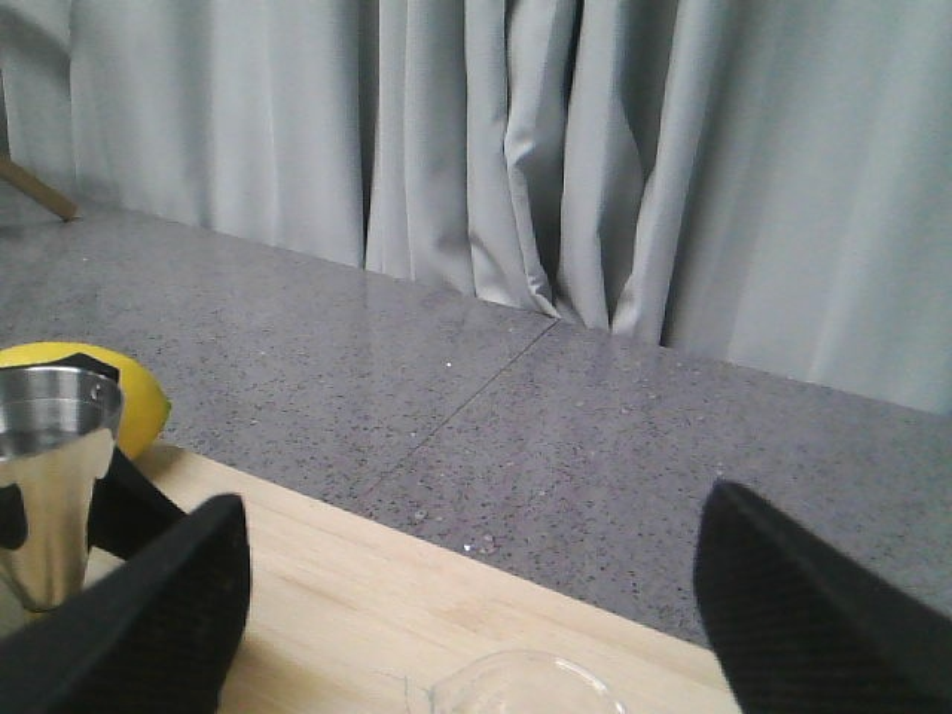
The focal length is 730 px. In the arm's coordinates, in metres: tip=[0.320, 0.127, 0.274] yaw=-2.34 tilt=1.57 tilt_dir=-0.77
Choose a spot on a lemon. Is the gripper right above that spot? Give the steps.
Lemon: at (146, 408)
Going straight down, the gripper lands: below the image
Gap right in the image ~ -0.148 m
Gap up in the image ~ 0.206 m
Image right, in the arm's axes = (cos(yaw), sin(yaw)) = (cos(-2.34), sin(-2.34)) = (-0.696, -0.718)
Image up, in the arm's axes = (-sin(yaw), cos(yaw)) = (0.718, -0.696)
Move = gap right * image right + gap up * image up = -0.148 * (-0.696, -0.718) + 0.206 * (0.718, -0.696) = (0.251, -0.037) m
Target = tip + move = (0.320, 0.127) + (0.251, -0.037) = (0.571, 0.090) m
Length of the move = sqrt(0.251**2 + (-0.037)**2) = 0.254 m
Lined up (within 0.02 m)? 0.254 >= 0.02, so no
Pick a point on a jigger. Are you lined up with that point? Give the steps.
Jigger: at (61, 412)
Going straight down, the gripper lands: below the image
Gap right in the image ~ -0.109 m
Gap up in the image ~ 0.077 m
Image right, in the arm's axes = (cos(yaw), sin(yaw)) = (cos(-2.34), sin(-2.34)) = (-0.696, -0.718)
Image up, in the arm's axes = (-sin(yaw), cos(yaw)) = (0.718, -0.696)
Move = gap right * image right + gap up * image up = -0.109 * (-0.696, -0.718) + 0.077 * (0.718, -0.696) = (0.131, 0.025) m
Target = tip + move = (0.320, 0.127) + (0.131, 0.025) = (0.451, 0.152) m
Length of the move = sqrt(0.131**2 + 0.025**2) = 0.133 m
Lined up (within 0.02 m)? 0.133 >= 0.02, so no
